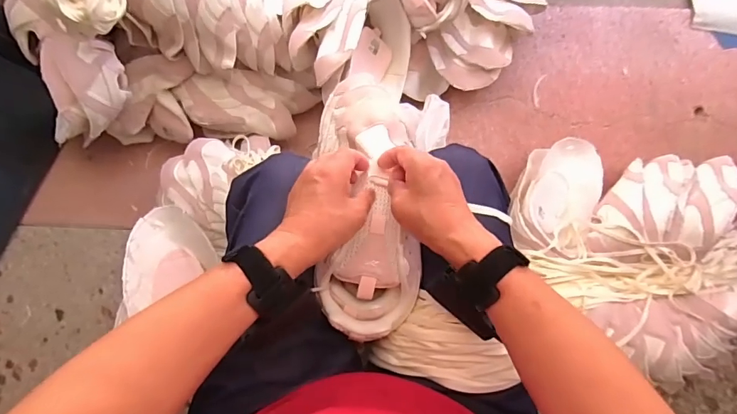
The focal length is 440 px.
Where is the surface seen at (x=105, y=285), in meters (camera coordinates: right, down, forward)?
(-0.534, 0.160, 0.889)

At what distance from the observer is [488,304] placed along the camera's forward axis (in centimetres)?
33.4

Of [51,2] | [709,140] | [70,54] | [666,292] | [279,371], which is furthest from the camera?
[709,140]

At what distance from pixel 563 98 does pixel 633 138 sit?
15.9 cm

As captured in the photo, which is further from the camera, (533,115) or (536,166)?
(533,115)

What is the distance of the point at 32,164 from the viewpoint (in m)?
0.861

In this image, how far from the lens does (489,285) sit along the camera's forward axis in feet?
1.086

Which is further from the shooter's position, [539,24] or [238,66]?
[539,24]

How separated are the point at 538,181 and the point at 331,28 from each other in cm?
45.1

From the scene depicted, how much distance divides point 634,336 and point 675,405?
28.1cm

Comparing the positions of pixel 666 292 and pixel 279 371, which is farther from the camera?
pixel 666 292

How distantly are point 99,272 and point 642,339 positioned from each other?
1007 millimetres

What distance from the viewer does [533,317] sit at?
1.013 ft

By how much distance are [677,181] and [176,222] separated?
83.9 centimetres

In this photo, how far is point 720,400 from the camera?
856 mm

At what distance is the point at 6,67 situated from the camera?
0.753 m

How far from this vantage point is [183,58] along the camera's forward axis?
2.472 feet

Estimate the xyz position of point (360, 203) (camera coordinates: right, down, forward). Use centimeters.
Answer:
(-0.7, -0.3, 39.6)

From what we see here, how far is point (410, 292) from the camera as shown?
1.475 ft

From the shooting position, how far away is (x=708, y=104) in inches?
34.94

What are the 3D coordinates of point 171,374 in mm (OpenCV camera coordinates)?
(-127, 108, 281)

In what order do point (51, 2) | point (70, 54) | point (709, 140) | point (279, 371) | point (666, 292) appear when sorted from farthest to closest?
point (709, 140)
point (666, 292)
point (70, 54)
point (51, 2)
point (279, 371)

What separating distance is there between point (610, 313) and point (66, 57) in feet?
3.102
